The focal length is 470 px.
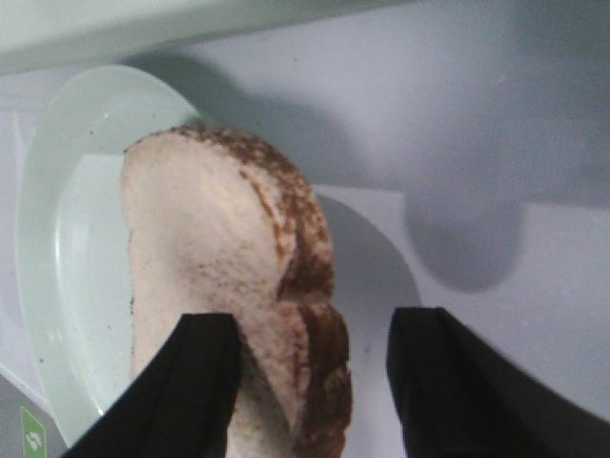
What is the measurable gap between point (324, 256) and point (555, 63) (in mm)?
68

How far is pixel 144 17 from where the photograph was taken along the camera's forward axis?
0.345ft

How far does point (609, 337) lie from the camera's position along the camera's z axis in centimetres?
10.4

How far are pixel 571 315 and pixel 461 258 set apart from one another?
0.027 meters

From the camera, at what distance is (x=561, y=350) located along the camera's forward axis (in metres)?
0.111

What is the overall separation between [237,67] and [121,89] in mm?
50

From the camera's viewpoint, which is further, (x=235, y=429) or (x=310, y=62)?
(x=310, y=62)

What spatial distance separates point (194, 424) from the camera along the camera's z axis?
0.249 feet

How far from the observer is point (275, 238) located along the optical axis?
102mm

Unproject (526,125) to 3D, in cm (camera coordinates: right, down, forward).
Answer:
(5.3, -2.2, 11.1)

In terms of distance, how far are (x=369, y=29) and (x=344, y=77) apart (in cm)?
1.5

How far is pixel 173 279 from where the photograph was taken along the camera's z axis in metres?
0.134

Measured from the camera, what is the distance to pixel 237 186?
0.354ft

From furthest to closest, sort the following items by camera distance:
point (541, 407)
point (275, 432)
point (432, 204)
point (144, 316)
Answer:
point (144, 316) → point (432, 204) → point (275, 432) → point (541, 407)

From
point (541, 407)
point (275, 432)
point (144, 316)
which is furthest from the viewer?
point (144, 316)

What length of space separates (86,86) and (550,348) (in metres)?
0.180

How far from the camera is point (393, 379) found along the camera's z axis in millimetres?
103

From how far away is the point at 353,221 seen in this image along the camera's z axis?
0.143 meters

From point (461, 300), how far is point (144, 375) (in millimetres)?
81

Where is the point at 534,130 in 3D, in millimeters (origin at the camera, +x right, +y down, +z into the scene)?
(54, -20, 110)

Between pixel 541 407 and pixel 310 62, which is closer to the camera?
pixel 541 407

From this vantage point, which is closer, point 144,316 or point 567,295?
point 567,295

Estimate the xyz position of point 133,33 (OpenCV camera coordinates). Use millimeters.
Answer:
(-40, -44, 113)
